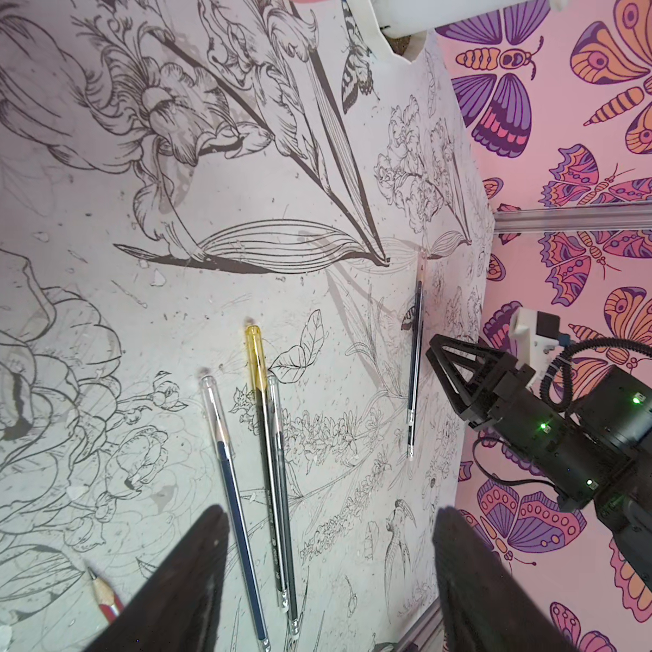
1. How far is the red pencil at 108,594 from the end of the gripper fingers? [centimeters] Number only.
14.5
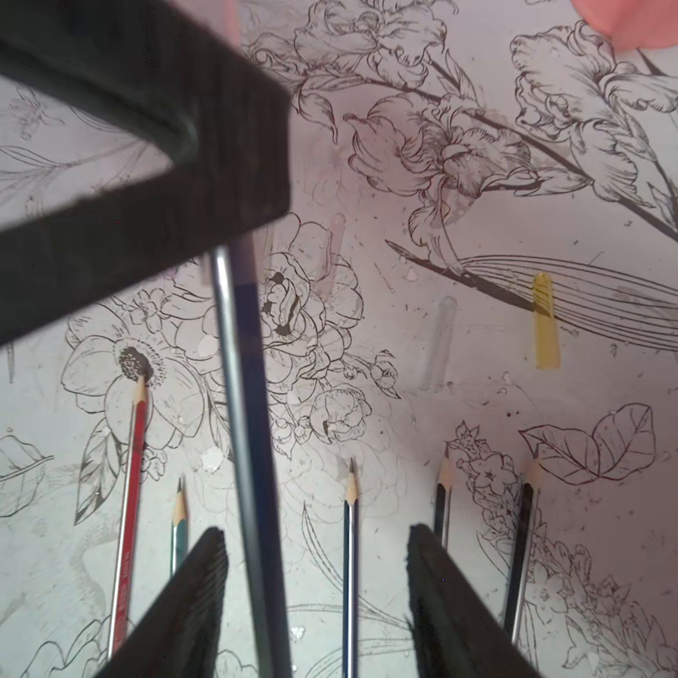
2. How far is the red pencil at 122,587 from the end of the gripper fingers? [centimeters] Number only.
15.5
